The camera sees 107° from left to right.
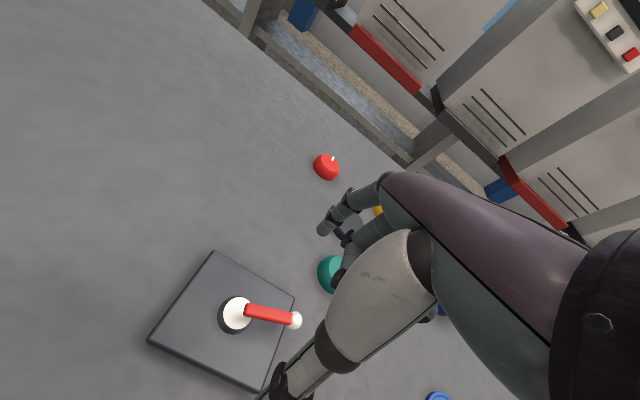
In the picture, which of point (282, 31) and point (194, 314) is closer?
point (194, 314)

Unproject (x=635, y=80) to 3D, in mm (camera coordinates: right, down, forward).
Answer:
(2000, -758, 1514)

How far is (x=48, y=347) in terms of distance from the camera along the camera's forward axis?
219 mm

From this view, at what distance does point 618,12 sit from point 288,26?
10.271 ft

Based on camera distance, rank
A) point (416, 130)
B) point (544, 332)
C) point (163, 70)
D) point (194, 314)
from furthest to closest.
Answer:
point (416, 130)
point (163, 70)
point (194, 314)
point (544, 332)

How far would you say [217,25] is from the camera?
682 millimetres

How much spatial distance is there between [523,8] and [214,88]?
80.08 inches

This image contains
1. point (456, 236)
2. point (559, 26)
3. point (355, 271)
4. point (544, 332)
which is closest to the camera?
point (544, 332)

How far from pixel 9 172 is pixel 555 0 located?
6.932 feet

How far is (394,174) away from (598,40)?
204.0 cm

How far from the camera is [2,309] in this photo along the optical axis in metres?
0.22

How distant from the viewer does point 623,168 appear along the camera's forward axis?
64.09 inches

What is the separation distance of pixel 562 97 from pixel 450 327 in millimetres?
1769

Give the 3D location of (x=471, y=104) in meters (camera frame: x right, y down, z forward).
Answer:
(1.032, -0.650, 1.627)

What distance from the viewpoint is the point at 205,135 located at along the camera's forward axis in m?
0.45

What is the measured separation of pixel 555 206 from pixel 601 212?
1.617ft

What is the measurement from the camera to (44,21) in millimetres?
388

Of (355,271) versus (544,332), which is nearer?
(544,332)

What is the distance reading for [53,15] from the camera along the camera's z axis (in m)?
0.40

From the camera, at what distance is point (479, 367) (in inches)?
21.07

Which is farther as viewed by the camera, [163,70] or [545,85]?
[545,85]

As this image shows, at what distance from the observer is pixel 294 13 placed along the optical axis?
324.3 cm

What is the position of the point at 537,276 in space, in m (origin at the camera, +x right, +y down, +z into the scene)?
(0.046, 0.016, 0.051)
